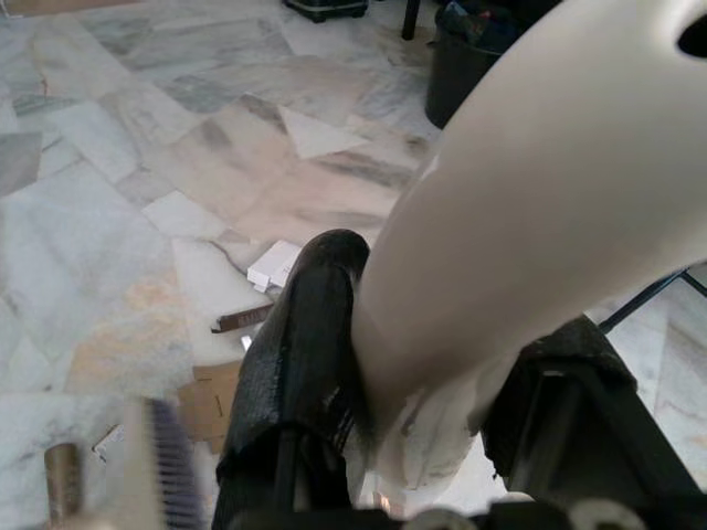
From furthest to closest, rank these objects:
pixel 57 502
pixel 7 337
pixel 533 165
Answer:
pixel 7 337 → pixel 57 502 → pixel 533 165

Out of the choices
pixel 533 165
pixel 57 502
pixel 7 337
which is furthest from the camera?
pixel 7 337

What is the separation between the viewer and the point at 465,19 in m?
1.113

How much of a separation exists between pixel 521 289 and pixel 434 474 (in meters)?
0.045

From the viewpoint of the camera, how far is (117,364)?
775mm

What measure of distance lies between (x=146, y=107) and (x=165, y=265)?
1.781 ft

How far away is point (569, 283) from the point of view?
0.204 ft

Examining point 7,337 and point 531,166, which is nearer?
point 531,166

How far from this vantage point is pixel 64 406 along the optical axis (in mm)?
727

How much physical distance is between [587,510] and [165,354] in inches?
32.59

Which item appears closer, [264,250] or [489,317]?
[489,317]

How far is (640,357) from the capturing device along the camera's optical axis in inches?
35.23

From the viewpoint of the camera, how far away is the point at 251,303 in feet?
2.841

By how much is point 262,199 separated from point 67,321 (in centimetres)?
45.5

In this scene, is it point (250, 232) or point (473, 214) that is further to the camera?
point (250, 232)

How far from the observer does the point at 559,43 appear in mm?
56

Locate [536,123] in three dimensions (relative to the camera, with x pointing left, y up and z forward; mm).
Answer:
(-22, 17, 55)

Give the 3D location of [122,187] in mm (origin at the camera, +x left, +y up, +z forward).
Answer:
(526, 162, 1012)

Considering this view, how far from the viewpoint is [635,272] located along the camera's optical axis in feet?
0.198

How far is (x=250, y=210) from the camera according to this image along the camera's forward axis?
100.5 cm

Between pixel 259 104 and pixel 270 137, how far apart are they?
151mm

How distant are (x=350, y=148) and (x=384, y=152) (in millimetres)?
90

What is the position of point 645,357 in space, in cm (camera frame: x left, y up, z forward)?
(-58.5, -19.8, 89.7)
